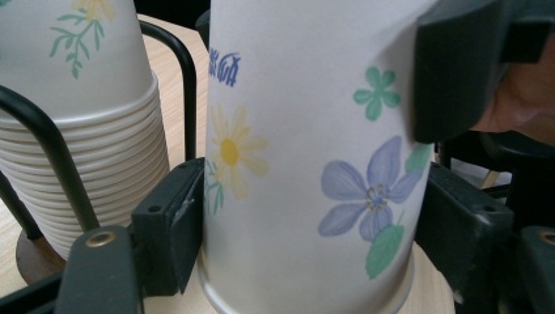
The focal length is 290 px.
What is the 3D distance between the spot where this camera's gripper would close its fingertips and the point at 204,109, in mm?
253

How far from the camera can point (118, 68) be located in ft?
0.357

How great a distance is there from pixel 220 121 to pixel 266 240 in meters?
0.027

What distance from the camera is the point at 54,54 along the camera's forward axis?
0.093 meters

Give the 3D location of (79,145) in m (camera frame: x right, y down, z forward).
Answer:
(-0.078, -0.004, 0.111)

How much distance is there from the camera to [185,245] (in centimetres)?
7.0

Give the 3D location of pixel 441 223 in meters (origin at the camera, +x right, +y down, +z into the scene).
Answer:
(0.040, 0.016, 0.068)

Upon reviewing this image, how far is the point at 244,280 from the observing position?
0.220ft

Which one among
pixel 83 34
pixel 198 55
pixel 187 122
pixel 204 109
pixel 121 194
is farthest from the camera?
pixel 198 55

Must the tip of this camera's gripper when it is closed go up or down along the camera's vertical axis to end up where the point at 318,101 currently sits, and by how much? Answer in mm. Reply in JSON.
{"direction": "up", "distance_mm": 17}

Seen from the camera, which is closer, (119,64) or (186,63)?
(119,64)

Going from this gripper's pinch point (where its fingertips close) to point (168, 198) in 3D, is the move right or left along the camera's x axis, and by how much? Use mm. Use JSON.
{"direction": "left", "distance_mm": 36}

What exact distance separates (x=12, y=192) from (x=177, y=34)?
456 millimetres

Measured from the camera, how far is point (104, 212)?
0.448 ft

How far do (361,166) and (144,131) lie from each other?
0.110m

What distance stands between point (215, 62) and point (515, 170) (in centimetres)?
38.2

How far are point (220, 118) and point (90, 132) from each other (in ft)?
0.255

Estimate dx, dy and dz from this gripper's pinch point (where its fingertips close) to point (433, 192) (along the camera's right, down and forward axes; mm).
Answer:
(30, 2, -42)

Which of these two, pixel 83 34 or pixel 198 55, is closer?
pixel 83 34

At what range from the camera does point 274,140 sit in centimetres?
5.5

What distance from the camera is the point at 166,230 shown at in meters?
0.063

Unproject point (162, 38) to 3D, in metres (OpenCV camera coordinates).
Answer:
(-0.057, -0.059, 0.140)

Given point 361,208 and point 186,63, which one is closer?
point 361,208

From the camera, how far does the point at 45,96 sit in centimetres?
9.8

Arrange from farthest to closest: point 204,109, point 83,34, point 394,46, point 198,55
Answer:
point 198,55 > point 204,109 > point 83,34 > point 394,46

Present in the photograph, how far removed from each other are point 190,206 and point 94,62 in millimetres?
70

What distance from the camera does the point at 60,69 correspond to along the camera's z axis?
96mm
